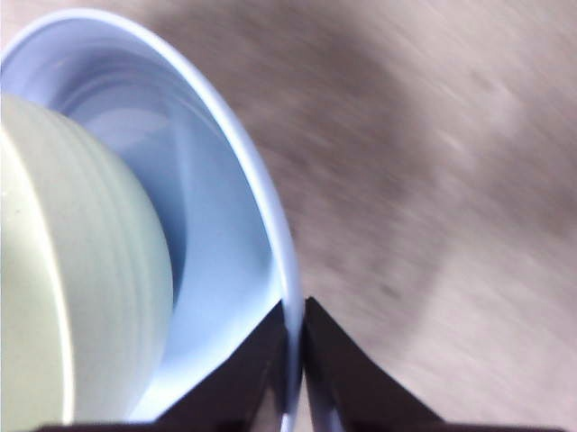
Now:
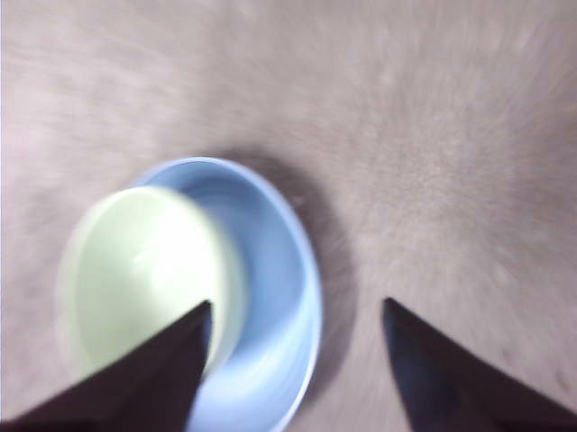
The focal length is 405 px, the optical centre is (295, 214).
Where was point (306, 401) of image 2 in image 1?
hidden
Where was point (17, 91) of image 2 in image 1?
out of view
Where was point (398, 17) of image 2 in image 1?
out of view
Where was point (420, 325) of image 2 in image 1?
on the gripper
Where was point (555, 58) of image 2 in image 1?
out of view
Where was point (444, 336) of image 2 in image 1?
on the gripper
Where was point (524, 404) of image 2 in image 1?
on the gripper
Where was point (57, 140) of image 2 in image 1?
out of view
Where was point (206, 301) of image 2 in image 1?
on the gripper
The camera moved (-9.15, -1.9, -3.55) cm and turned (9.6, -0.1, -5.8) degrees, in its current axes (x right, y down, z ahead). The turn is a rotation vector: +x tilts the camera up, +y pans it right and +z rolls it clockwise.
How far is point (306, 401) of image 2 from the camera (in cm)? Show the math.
In image 1: hidden, so can't triangulate
Depth ≈ 24.6 cm
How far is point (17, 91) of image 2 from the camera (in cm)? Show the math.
In image 1: out of view, so can't triangulate
Depth ≈ 44.3 cm
